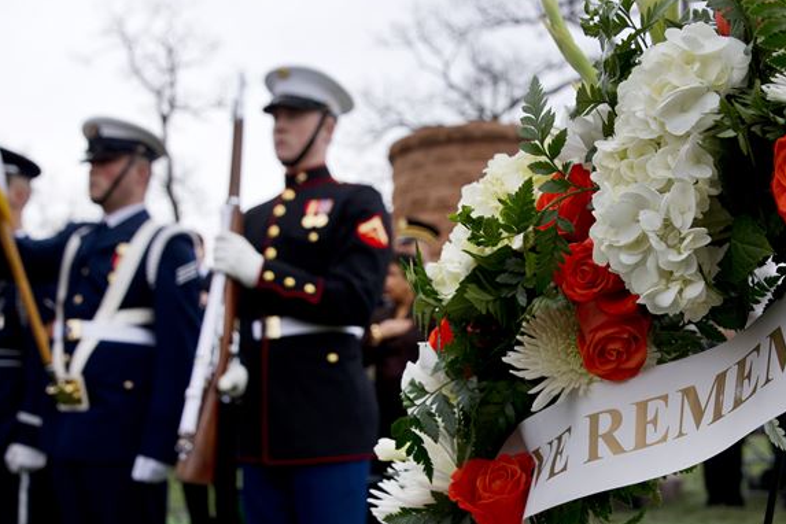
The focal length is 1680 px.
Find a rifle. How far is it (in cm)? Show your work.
Position in the image: (213, 339)
Edge pixels: (194, 482), (243, 78)
Size in pixels = √((243 − 194)² + (482 − 78)²) = 407 px
Physical size ≈ 108.1 cm
Depth = focal length × physical size ÷ size in pixels = 1680 × 108.1 ÷ 407 = 446.2 cm
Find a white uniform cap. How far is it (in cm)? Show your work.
Position in the image: (305, 91)
Edge pixels: (264, 82), (351, 100)
Size in pixels = √((351 − 264)² + (100 − 82)²) = 89 px
Physical size ≈ 24.2 cm
Depth = focal length × physical size ÷ size in pixels = 1680 × 24.2 ÷ 89 = 456.8 cm
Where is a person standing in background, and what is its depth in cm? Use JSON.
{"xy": [306, 406], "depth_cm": 445.5}
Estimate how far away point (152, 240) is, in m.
4.772
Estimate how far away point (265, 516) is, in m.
4.498
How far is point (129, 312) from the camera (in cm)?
479.8
